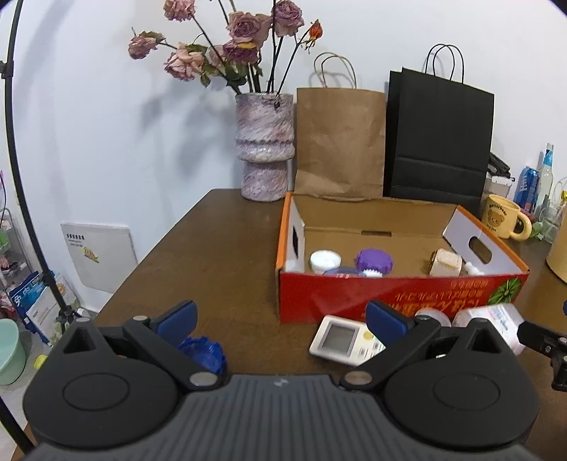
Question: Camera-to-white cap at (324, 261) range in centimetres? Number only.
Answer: 35.1

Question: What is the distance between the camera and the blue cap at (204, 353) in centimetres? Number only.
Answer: 21.1

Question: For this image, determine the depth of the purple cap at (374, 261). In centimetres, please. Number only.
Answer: 34.8

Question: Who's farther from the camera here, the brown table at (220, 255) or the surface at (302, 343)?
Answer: brown table at (220, 255)

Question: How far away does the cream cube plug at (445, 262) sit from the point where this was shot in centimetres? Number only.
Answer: 31.7

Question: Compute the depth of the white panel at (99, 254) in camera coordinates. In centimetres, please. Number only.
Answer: 86.6

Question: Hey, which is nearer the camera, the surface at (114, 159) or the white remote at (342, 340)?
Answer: white remote at (342, 340)

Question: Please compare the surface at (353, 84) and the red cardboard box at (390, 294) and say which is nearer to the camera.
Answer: red cardboard box at (390, 294)

